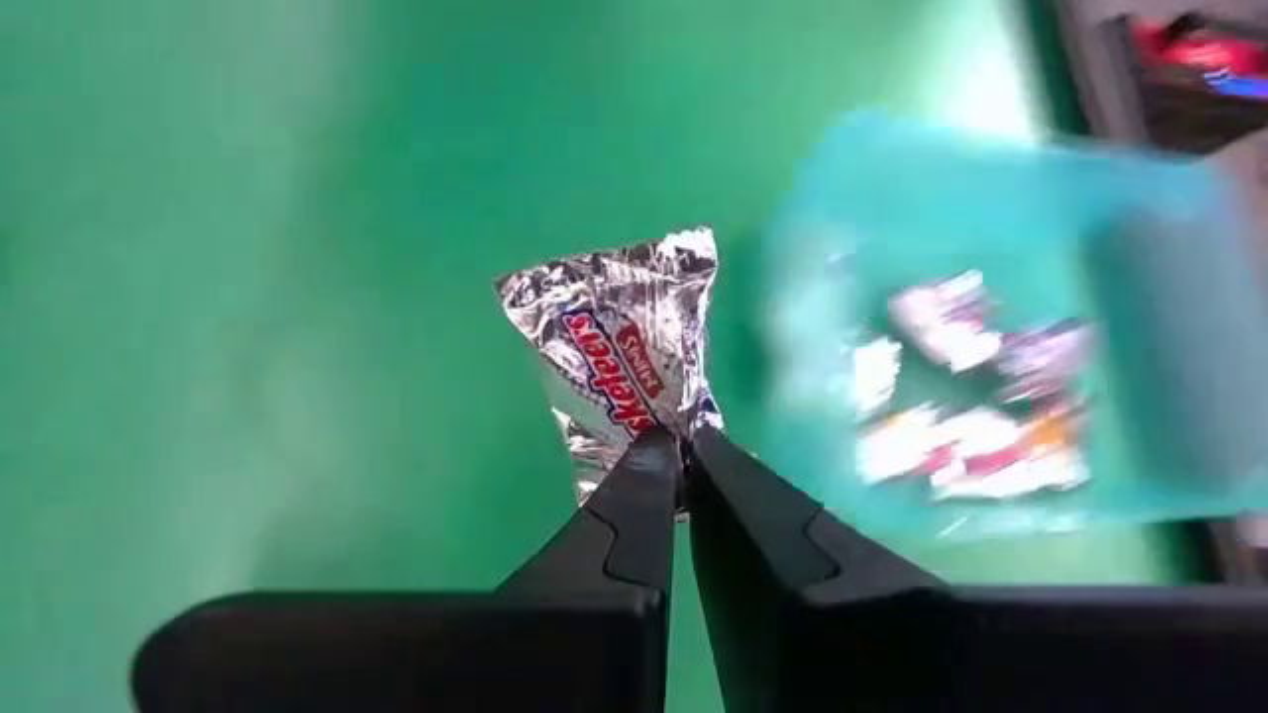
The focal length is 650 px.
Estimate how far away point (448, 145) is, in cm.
21.4
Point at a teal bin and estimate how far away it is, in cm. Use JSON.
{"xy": [1094, 228], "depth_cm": 28.1}
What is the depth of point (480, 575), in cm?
18.7
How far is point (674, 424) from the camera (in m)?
0.108
